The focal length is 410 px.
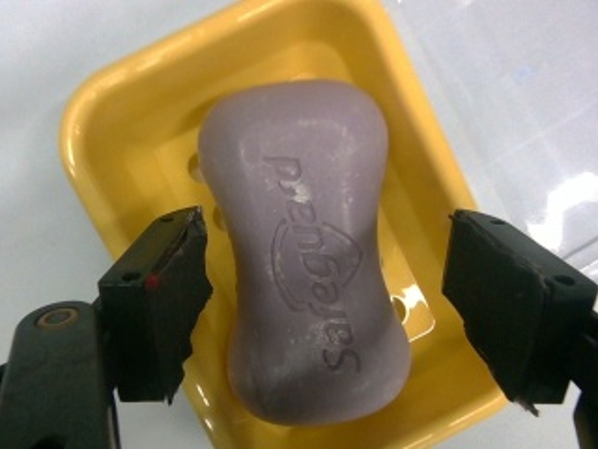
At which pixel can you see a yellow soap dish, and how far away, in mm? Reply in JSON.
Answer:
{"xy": [126, 120], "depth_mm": 112}

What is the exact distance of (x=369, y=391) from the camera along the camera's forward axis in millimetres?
87

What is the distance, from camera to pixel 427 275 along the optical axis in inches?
5.18

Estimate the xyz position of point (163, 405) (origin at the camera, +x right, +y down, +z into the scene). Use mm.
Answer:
(-48, 64, 143)

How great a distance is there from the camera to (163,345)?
0.07 metres

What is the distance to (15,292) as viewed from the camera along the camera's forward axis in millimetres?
136

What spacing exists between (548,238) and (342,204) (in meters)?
0.10

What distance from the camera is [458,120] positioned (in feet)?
0.47

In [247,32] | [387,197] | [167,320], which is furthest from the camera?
[387,197]

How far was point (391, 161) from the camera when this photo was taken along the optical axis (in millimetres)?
123

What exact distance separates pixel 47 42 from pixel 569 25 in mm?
179

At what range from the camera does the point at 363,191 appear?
0.09 metres

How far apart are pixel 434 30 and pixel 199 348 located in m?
0.13

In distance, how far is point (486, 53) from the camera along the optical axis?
14.2 centimetres

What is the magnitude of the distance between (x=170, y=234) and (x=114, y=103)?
0.04 meters

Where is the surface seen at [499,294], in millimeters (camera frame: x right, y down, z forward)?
(38, 13, 78)

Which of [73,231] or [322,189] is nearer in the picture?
[322,189]

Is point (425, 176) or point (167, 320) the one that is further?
point (425, 176)
